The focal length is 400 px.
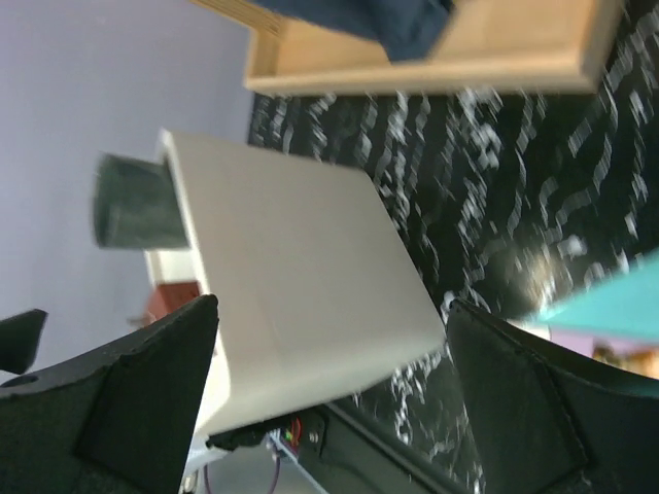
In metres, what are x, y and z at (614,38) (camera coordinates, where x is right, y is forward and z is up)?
(0.251, 0.357, 0.191)

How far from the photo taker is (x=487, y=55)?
0.438 meters

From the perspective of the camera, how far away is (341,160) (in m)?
0.617

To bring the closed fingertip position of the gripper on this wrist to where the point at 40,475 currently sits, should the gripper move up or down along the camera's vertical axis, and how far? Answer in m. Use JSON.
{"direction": "down", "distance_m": 0.017}

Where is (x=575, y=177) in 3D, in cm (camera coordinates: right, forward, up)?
(22.8, 37.8, 7.0)

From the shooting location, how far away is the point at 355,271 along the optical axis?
0.437m

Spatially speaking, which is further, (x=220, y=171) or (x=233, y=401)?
(x=220, y=171)

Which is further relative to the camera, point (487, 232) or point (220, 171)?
point (487, 232)

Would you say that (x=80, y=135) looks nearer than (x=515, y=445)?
No

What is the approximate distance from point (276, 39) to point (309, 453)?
0.722m

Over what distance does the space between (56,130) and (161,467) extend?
718 millimetres

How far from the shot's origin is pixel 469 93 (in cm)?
46.1

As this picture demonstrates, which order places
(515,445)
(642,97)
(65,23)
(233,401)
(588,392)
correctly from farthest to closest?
(65,23), (642,97), (233,401), (515,445), (588,392)

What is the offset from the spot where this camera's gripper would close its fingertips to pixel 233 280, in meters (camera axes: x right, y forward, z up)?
(-0.081, 0.184, -0.005)

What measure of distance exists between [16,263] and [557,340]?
0.784m

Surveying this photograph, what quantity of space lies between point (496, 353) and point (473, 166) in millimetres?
391

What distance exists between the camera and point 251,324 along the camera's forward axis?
0.321m

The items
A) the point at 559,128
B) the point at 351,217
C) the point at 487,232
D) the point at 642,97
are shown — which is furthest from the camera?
the point at 351,217

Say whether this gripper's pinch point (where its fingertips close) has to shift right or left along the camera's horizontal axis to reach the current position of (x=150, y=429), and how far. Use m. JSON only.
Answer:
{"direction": "left", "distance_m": 0.042}

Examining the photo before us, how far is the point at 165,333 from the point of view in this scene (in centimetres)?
10.6

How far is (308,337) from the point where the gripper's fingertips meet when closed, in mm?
208

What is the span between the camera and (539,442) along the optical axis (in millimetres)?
82

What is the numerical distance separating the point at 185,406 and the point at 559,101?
425 mm

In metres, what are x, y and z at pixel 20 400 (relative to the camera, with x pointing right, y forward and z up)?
(-0.045, 0.057, -0.021)

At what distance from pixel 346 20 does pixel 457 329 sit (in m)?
0.457

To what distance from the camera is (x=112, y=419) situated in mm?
80

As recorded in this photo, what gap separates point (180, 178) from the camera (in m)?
0.364
